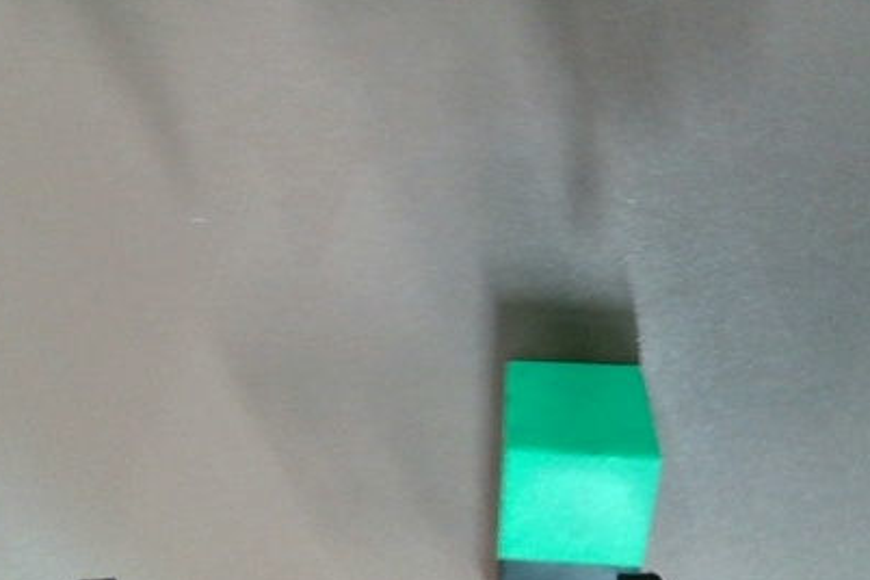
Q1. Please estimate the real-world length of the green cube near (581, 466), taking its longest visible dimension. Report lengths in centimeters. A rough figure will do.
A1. Approximately 5 centimeters.

